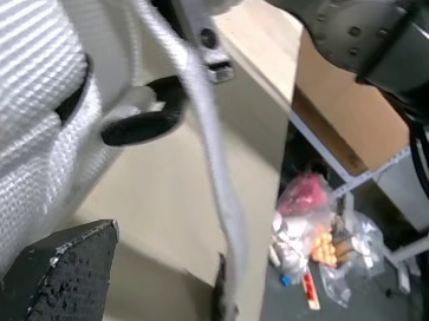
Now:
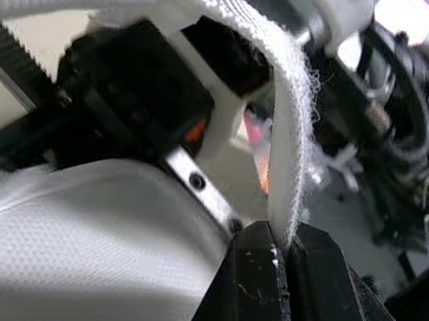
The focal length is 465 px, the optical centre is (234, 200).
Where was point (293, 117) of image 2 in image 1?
moved
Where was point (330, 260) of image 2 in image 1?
on the gripper
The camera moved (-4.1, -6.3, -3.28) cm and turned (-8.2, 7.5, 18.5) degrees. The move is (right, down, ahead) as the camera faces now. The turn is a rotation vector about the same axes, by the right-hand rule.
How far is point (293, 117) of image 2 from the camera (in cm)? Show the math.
In image 1: it moved, so can't triangulate
Depth by eye ≈ 8.5 cm
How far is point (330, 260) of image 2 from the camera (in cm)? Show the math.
In image 1: it moves with the camera, so can't triangulate
Depth by eye ≈ 7.2 cm
